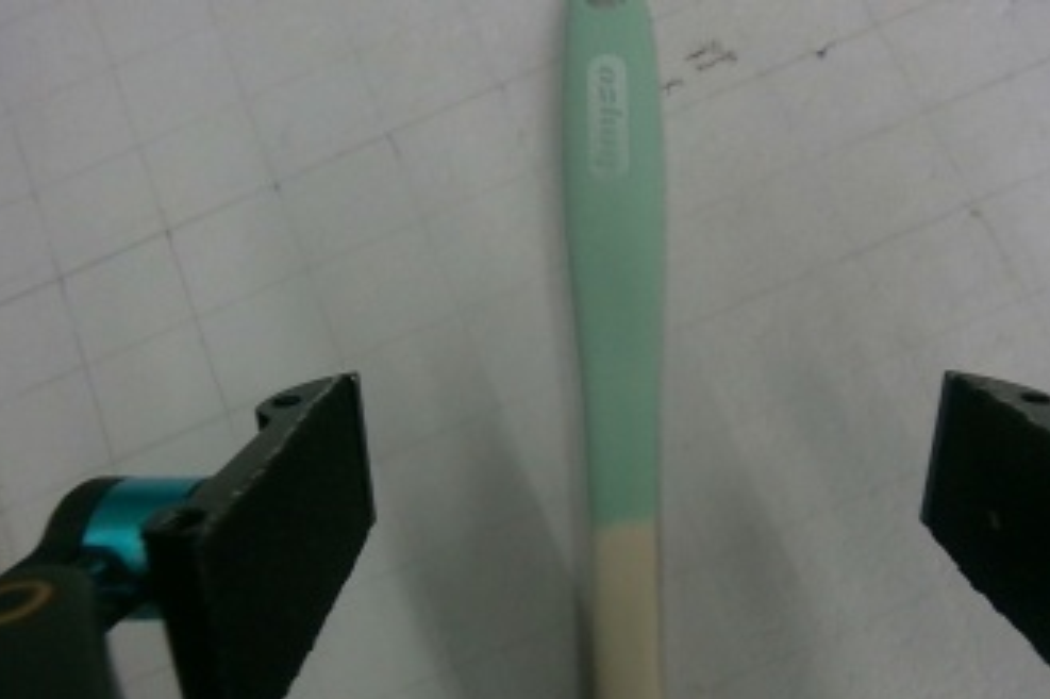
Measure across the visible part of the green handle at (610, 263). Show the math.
True size ≈ 1.7 cm
Edges: (572, 263), (662, 263)
Size in the image = 662 − 572 = 90 px
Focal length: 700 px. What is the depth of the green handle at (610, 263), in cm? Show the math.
Distance from the camera = focal length × true size ÷ size in the image = 700 × 1.7 ÷ 90 = 13.2 cm
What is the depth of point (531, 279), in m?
0.131
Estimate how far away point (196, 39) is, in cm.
14.3
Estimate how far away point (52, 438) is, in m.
0.132
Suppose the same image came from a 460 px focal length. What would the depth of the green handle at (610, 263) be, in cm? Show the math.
Distance from the camera = focal length × true size ÷ size in the image = 460 × 1.7 ÷ 90 = 8.7 cm
